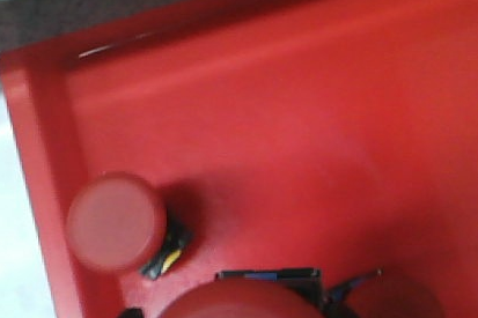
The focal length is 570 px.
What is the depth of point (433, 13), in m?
0.304
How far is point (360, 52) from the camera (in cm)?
30.2
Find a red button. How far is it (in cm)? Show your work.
Position in the image: (116, 222)
Endpoints: (67, 222), (166, 222)
Apparent size = 166 - 67 = 99 px
Physical size ≈ 3.8 cm
Distance = focal length · physical size / apparent size = 570 · 3.8 / 99 = 21.9 cm
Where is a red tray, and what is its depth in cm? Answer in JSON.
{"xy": [399, 112], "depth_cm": 29.6}
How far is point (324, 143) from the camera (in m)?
0.295
